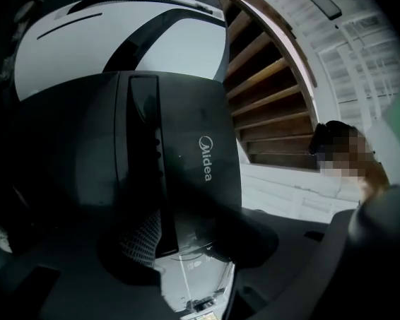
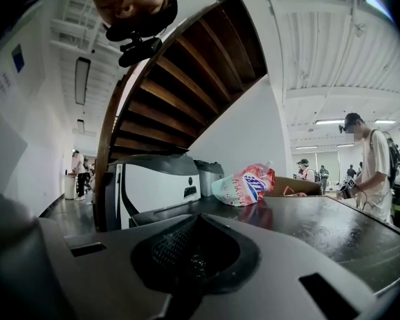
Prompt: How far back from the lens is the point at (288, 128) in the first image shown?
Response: 1.19 metres

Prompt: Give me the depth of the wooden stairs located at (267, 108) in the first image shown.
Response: 1.27 metres

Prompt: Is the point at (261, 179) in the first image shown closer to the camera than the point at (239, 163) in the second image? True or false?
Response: false

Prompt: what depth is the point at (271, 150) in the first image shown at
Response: 1.66 metres

